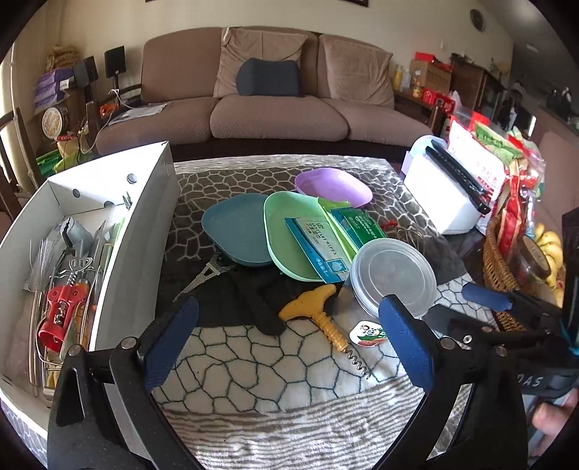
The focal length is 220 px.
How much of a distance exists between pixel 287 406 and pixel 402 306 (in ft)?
0.507

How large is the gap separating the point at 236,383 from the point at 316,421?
3.32 inches

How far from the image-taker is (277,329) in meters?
0.214

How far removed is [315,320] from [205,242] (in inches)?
7.21

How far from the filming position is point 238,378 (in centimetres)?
17.8

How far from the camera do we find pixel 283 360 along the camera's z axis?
197 mm

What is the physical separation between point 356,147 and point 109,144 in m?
1.212

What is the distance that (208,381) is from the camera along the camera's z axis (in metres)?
0.171

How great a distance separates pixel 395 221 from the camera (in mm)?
372

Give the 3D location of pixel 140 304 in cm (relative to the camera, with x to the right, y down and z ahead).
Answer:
(-14.1, 6.9, 17.2)

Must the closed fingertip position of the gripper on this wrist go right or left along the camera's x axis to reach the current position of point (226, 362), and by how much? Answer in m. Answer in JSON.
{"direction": "left", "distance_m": 0.060}

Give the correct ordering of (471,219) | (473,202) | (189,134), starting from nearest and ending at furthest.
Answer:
(473,202), (471,219), (189,134)

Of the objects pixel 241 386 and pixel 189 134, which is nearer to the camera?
pixel 241 386

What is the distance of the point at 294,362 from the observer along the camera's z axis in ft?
0.641

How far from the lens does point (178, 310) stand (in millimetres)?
87

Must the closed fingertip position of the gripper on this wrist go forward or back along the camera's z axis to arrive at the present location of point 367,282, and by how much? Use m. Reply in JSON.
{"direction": "forward", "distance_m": 0.042}

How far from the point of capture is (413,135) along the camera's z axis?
1.038 metres

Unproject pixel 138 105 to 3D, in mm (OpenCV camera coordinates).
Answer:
(-963, -819, 1022)

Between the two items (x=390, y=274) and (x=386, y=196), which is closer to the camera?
(x=390, y=274)

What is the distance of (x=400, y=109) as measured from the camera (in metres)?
1.274

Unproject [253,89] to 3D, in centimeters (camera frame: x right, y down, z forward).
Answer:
(-18.7, -77.7, 101.7)

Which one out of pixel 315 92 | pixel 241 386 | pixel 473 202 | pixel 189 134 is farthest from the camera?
pixel 315 92

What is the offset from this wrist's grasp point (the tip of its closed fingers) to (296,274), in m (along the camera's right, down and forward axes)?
(0.009, 0.008, 0.094)

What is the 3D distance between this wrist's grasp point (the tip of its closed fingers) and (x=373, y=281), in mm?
85

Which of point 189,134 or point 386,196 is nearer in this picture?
point 386,196

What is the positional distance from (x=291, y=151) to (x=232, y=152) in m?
0.266

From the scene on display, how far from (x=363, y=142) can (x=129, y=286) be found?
1126 mm
